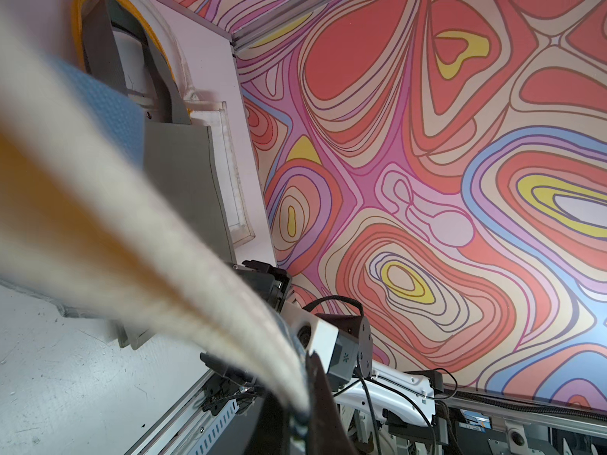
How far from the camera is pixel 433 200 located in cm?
63.7

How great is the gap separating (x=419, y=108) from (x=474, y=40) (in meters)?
0.15

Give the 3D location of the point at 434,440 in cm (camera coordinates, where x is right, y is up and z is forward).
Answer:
(20.3, -31.0, 40.7)

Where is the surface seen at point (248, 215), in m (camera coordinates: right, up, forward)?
(-0.152, 0.031, 0.693)

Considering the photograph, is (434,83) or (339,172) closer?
(434,83)

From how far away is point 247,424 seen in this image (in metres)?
0.62

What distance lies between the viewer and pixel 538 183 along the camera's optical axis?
0.55m

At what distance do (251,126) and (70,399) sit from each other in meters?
0.72

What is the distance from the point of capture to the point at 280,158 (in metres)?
0.79

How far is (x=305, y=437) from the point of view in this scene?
0.225ft

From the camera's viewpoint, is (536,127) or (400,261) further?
(400,261)

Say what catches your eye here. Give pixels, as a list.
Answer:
- cream fabric (87, 205)

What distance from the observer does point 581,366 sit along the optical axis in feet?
1.94

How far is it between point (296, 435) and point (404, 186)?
658mm

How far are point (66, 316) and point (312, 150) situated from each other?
621 millimetres

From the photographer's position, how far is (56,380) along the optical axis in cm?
31.7

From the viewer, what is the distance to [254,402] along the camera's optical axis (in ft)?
2.12
